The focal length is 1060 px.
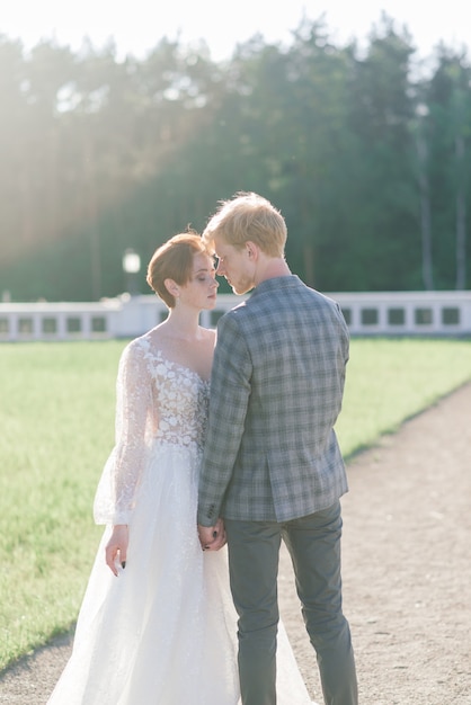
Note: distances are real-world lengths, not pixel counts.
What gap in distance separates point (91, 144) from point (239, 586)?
52.1 metres

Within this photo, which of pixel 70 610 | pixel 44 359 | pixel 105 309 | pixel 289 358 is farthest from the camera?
pixel 105 309

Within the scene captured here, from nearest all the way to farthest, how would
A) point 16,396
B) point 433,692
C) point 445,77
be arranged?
point 433,692 < point 16,396 < point 445,77

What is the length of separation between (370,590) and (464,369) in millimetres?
13173

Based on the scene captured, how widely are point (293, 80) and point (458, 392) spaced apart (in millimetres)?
39208

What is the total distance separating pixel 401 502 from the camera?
8203mm

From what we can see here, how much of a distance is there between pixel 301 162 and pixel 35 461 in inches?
1774

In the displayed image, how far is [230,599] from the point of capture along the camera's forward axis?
144 inches

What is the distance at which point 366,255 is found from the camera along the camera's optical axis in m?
54.6

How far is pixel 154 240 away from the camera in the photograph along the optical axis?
56.2 metres

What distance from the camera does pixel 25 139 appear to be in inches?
2114

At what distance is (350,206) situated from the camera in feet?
178

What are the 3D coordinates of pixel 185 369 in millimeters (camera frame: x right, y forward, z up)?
(-167, 3516, -58)

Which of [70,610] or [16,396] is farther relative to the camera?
[16,396]

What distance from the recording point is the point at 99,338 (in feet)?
96.7

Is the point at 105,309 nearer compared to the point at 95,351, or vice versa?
the point at 95,351

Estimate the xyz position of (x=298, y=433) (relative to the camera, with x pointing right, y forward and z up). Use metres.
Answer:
(0.19, 3.28, -0.25)

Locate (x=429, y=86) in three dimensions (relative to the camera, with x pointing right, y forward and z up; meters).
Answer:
(11.00, 59.75, 15.08)

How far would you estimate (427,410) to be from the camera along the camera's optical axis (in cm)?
1377

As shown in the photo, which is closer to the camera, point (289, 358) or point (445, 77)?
point (289, 358)

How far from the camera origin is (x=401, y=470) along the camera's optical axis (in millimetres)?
9539

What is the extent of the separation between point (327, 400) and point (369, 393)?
11.6m

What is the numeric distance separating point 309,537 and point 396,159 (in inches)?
2131
